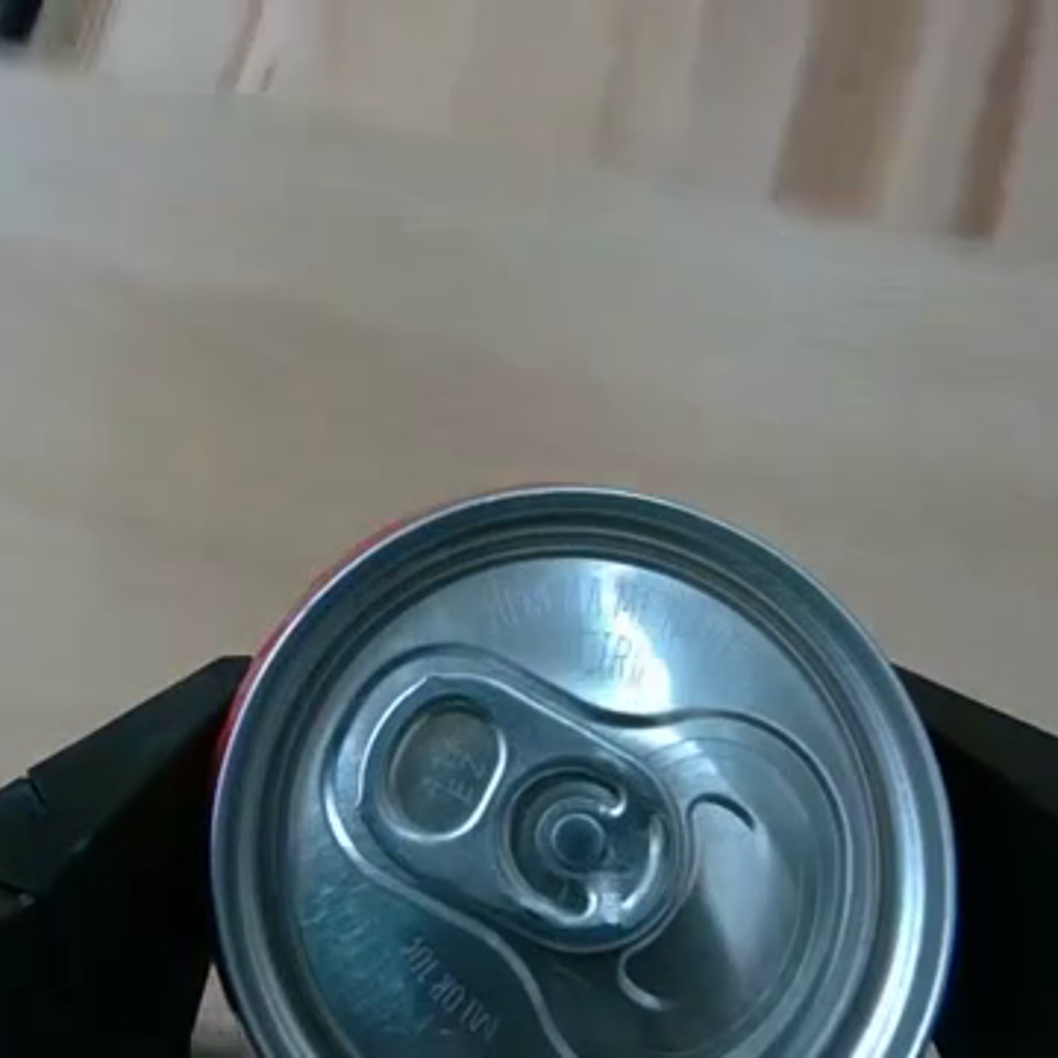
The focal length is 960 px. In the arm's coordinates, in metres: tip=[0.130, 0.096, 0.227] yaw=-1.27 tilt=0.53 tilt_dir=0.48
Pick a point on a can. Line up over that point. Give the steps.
Can: pixel (583, 771)
Going straight down, the gripper lands at: (543, 703)
Gap right in the picture ≈ 0.005 m
Gap up in the picture ≈ -0.006 m
Picture right, in the arm's axes = (cos(yaw), sin(yaw)) = (cos(-1.27), sin(-1.27)) = (0.296, -0.955)
Picture up, in the arm's axes = (-sin(yaw), cos(yaw)) = (0.955, 0.296)
Move = gap right · picture right + gap up · picture up = 0.005 · (0.296, -0.955) + (-0.006) · (0.955, 0.296) = (-0.004, -0.007) m
Goal = tip + move = (0.130, 0.096) + (-0.004, -0.007) = (0.126, 0.089) m
Length of the move = √((-0.004)² + (-0.007)²) = 0.008 m
Lined up already (within 0.02 m)? 0.008 < 0.02, so yes
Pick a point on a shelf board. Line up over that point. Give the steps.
Shelf board: pixel (389, 383)
Going straight down, the gripper lands at: (543, 703)
Gap right in the picture ≈ -0.035 m
Gap up in the picture ≈ 0.073 m
Picture right, in the arm's axes = (cos(yaw), sin(yaw)) = (cos(-1.27), sin(-1.27)) = (0.296, -0.955)
Picture up, in the arm's axes = (-sin(yaw), cos(yaw)) = (0.955, 0.296)
Move = gap right · picture right + gap up · picture up = -0.035 · (0.296, -0.955) + 0.073 · (0.955, 0.296) = (0.059, 0.055) m
Goal = tip + move = (0.130, 0.096) + (0.059, 0.055) = (0.189, 0.151) m
Length of the move = √(0.059² + 0.055²) = 0.081 m
Lined up already (within 0.02 m)? 0.081 ≥ 0.02, so no
